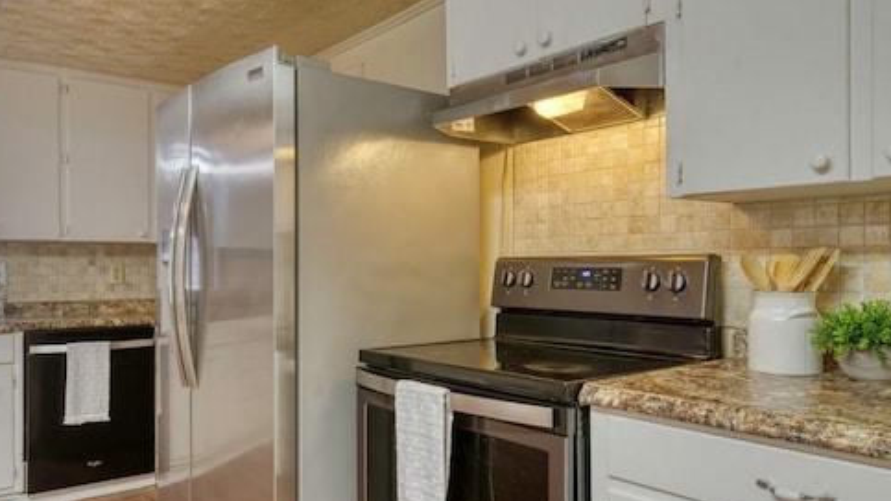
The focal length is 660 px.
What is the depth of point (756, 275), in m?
1.579
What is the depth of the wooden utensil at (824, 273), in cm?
149.4
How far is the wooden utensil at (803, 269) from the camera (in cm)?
149.8
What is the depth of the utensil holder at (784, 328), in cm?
148.7
